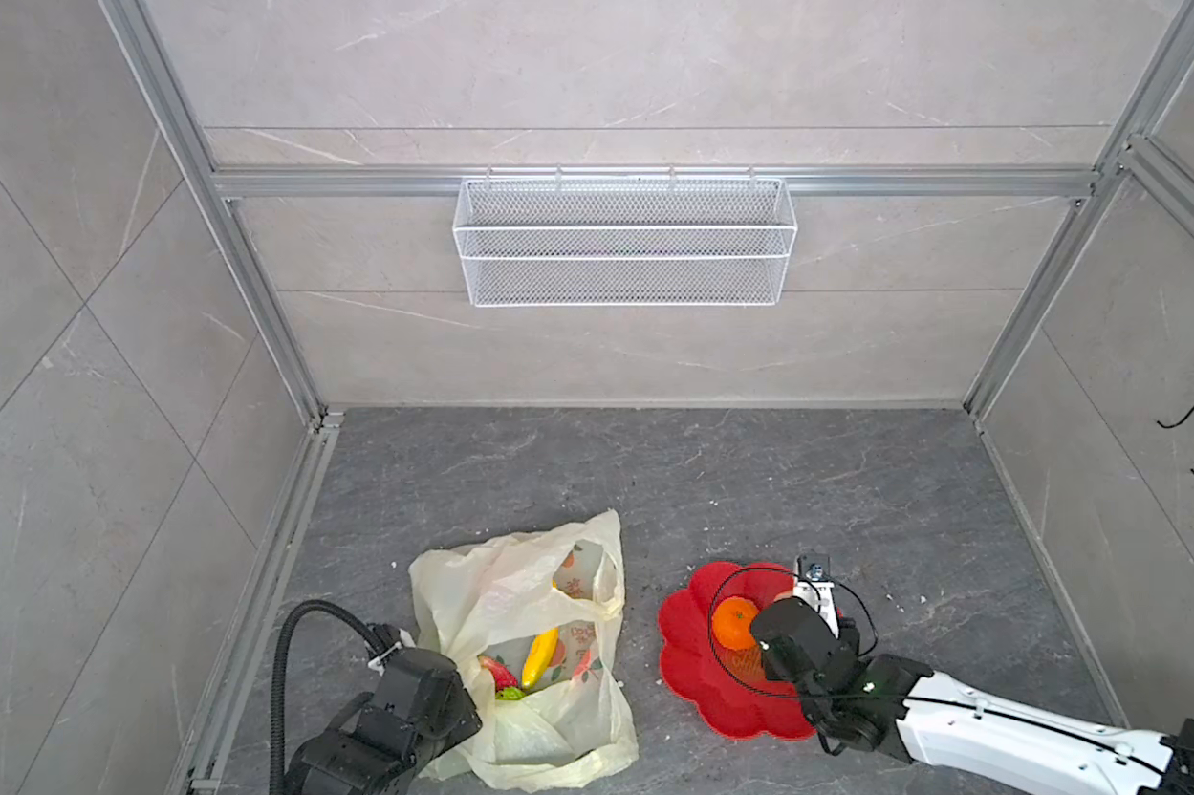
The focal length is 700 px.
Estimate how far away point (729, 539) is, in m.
1.061
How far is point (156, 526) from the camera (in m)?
0.861
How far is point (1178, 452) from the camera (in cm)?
85.8
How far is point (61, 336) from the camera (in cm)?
70.8
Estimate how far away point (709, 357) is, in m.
1.185
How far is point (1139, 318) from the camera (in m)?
0.896
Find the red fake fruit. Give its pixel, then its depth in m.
(503, 678), 0.892 m
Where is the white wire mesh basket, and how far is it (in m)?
(514, 251), 0.952 m
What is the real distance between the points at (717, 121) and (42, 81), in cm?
72.3
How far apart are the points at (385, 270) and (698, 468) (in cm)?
57.7
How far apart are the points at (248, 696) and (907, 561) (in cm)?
93.7
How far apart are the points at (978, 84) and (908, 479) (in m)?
0.566
